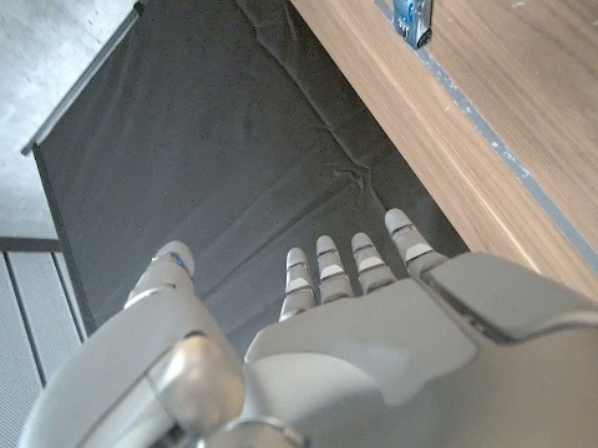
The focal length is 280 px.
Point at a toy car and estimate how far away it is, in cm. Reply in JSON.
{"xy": [415, 21], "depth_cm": 22.2}
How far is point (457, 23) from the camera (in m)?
0.205
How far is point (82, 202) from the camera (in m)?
0.790
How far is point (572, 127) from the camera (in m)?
0.170
